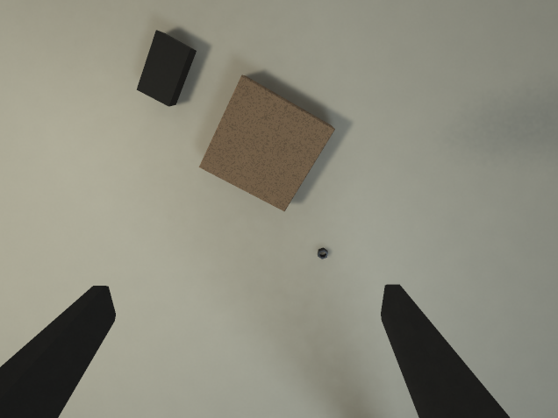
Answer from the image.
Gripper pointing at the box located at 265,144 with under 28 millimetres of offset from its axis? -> yes
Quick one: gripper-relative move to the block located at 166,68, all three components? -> Travel 77 millimetres to the left, 69 millimetres up and 189 millimetres forward.
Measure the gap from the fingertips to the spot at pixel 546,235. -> Approximately 344 millimetres.
